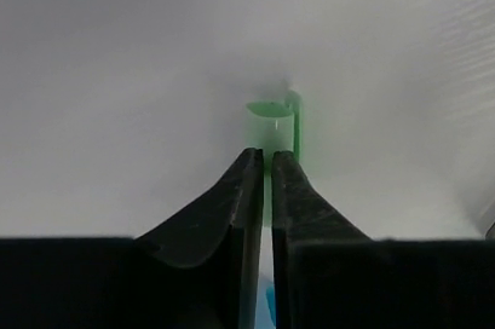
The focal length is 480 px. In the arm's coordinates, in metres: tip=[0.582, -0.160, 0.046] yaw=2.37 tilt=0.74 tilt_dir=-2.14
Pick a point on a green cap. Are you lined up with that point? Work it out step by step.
Green cap: at (275, 125)
Spot straight below the gripper: (281, 142)
Gap right in the picture ≈ 0.003 m
Gap up in the picture ≈ 0.011 m
Picture right, in the arm's axes = (cos(yaw), sin(yaw)) = (cos(2.37), sin(2.37)) = (-0.717, 0.697)
Picture up, in the arm's axes = (-sin(yaw), cos(yaw)) = (-0.697, -0.717)
Move = gap right * picture right + gap up * picture up = 0.003 * (-0.717, 0.697) + 0.011 * (-0.697, -0.717) = (-0.010, -0.006) m
New position = tip + move = (0.582, -0.160) + (-0.010, -0.006) = (0.572, -0.166) m
Distance to move = sqrt((-0.010)^2 + (-0.006)^2) = 0.012 m
Lined up (within 0.02 m)? 0.012 < 0.02, so yes
